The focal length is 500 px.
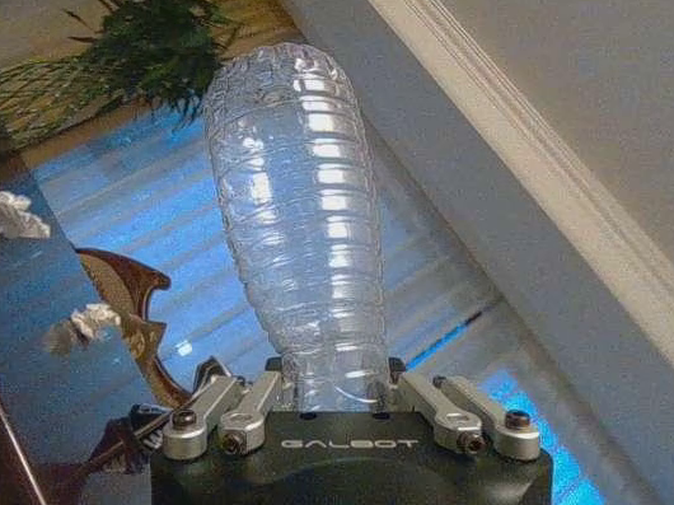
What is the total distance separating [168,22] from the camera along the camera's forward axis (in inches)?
81.90

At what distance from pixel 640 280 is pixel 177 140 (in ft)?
7.897

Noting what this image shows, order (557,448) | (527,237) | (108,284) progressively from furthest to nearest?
(557,448) → (527,237) → (108,284)

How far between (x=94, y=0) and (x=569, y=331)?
118.09 inches

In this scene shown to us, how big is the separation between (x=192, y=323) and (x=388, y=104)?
1527mm

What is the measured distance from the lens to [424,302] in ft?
9.081

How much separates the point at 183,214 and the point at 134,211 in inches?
10.71

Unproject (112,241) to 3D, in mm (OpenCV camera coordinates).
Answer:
(-1216, -62, 2625)

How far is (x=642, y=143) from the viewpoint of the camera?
5.817 ft

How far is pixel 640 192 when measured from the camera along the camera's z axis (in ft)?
6.184

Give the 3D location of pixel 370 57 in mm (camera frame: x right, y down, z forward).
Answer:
(167, -975, 2500)

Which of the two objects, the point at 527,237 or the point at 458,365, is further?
the point at 458,365

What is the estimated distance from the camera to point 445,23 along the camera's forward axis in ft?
7.288

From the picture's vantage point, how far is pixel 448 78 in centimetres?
216.4

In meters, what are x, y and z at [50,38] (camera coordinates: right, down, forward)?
(-1.630, -1.217, 2.721)

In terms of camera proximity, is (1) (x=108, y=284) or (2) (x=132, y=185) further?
(2) (x=132, y=185)

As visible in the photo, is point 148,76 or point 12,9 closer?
point 148,76

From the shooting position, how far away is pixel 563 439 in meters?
2.657

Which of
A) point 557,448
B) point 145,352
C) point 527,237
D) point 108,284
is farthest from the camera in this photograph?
point 557,448

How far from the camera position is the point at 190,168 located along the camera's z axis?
2.827 m

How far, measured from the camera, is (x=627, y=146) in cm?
183.4

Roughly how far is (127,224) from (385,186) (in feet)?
4.825

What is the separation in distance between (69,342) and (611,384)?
2.358 m
